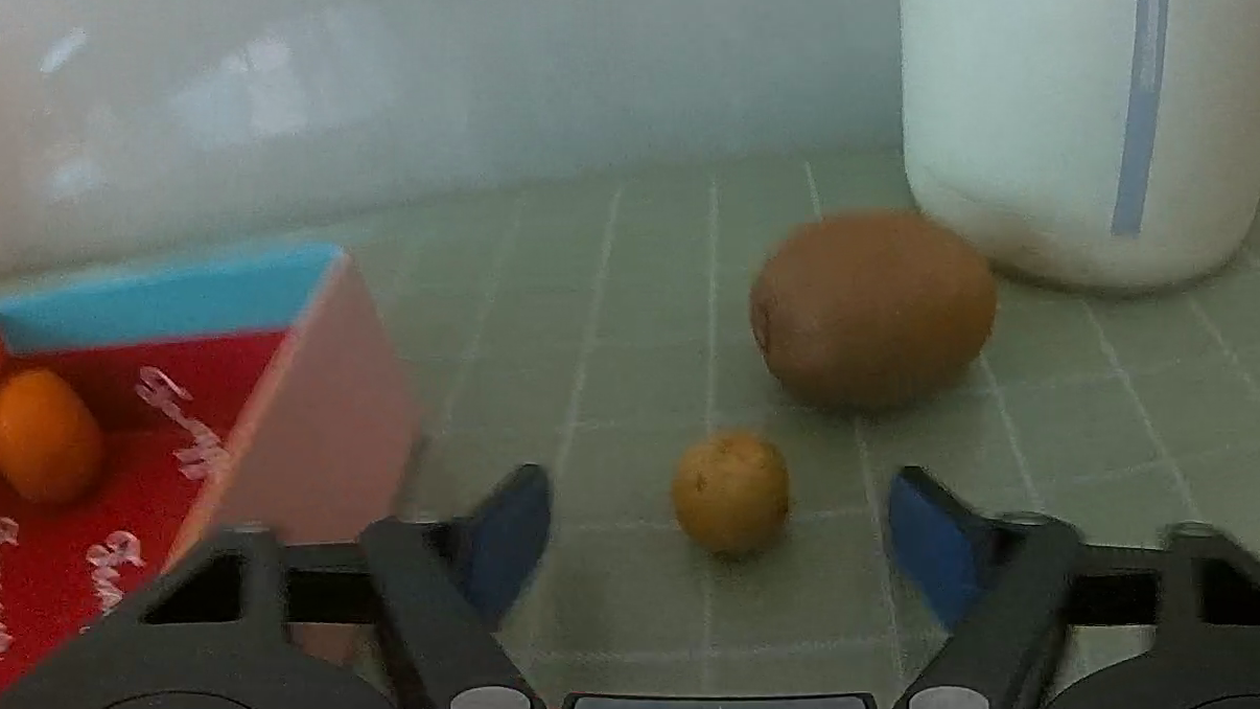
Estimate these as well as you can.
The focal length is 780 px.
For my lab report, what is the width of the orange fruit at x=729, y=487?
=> about 2.3 centimetres
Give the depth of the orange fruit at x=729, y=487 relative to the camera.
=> about 14.7 centimetres
